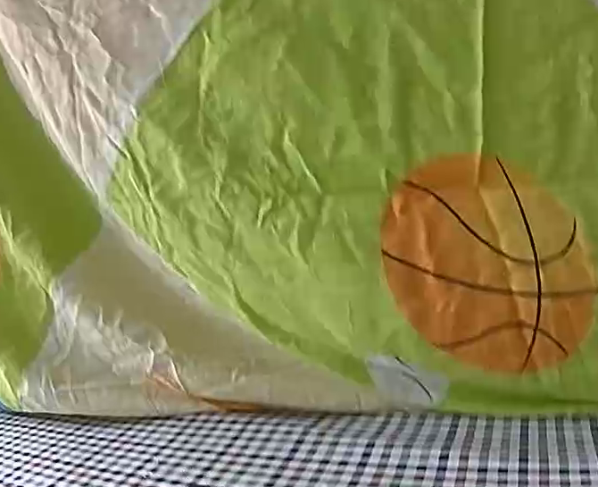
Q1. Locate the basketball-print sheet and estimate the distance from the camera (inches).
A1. (432,124), 14.3 inches

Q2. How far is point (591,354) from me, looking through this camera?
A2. 13.8 inches from the camera.

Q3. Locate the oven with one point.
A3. I don't see an oven.

